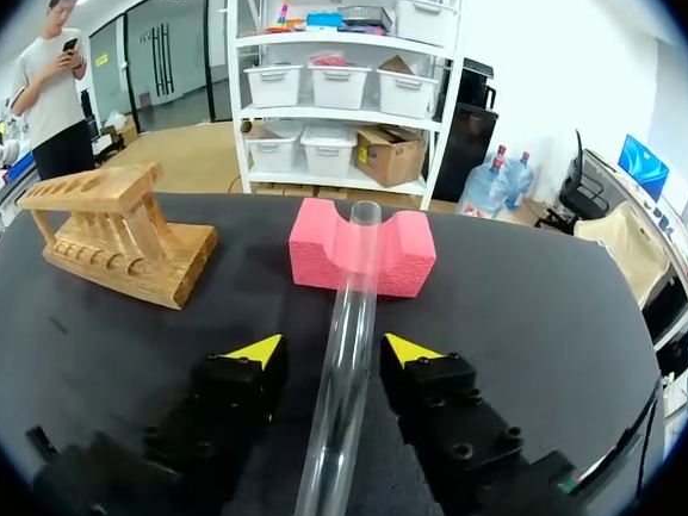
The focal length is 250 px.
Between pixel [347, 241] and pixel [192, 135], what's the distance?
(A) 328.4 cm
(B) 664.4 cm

(A)

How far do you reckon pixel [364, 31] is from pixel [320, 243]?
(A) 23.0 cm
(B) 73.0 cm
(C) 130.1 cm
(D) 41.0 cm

(C)

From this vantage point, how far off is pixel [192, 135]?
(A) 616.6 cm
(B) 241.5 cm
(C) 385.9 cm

(B)

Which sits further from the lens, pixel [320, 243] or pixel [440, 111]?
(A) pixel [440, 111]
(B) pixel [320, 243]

(A)

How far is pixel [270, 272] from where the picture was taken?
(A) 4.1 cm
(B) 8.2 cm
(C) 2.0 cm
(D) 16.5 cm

(D)

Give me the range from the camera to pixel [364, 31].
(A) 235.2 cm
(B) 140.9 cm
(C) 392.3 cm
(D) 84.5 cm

(D)

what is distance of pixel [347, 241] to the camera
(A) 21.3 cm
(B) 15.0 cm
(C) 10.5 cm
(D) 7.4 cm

(B)

